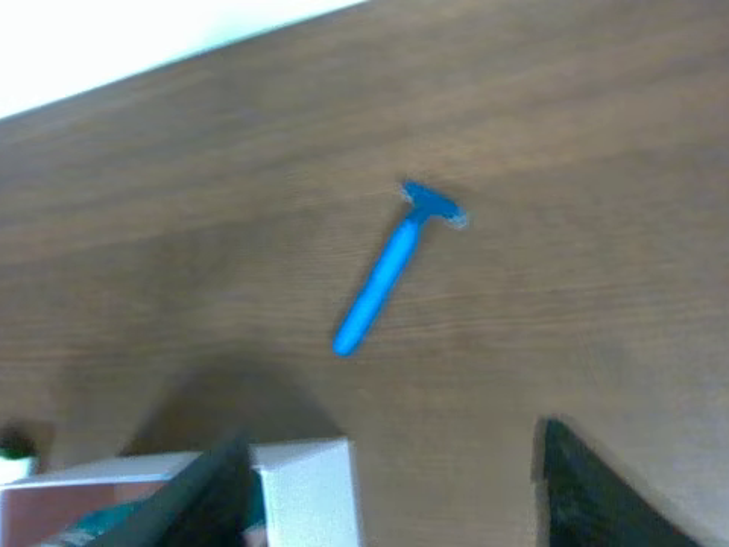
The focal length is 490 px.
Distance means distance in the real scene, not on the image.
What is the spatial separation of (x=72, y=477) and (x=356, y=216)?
220mm

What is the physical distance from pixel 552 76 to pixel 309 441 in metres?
0.27

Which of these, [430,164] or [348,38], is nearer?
[430,164]

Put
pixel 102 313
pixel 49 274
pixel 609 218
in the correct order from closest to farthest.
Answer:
pixel 609 218 < pixel 102 313 < pixel 49 274

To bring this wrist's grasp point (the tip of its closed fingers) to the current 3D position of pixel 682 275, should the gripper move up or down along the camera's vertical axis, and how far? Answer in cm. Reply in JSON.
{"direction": "up", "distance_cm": 3.4}

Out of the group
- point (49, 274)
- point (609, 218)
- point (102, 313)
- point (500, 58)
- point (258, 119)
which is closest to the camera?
point (609, 218)

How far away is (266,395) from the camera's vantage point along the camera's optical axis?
0.33 metres

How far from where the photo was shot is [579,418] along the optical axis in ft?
0.84

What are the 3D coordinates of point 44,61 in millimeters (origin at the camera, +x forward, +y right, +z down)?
(405, -261, -173)

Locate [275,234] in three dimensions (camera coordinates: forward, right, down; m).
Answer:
(0.343, -0.061, -0.027)

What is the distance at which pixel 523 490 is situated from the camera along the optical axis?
0.856 ft

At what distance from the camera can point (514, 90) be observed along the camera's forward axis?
0.969ft

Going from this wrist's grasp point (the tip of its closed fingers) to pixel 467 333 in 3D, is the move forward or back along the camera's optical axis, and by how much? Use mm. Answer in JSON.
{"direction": "forward", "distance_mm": 190}

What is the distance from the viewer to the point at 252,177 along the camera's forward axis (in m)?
0.36

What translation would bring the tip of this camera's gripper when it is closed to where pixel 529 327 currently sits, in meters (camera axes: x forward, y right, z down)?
(0.177, 0.090, -0.005)

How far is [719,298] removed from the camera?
24.0 cm

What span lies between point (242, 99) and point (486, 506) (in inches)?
12.67

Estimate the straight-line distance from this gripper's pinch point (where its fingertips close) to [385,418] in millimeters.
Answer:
207

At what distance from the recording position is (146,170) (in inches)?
15.71

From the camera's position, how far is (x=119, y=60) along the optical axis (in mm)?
408

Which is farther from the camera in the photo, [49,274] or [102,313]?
[49,274]

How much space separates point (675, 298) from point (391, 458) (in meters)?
0.18

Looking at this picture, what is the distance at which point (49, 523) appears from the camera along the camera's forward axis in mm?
313

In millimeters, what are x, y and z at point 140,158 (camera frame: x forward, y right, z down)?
(403, -182, -93)

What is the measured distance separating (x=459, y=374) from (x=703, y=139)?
0.596ft

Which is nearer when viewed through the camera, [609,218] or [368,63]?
[609,218]

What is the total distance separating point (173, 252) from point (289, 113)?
0.445ft
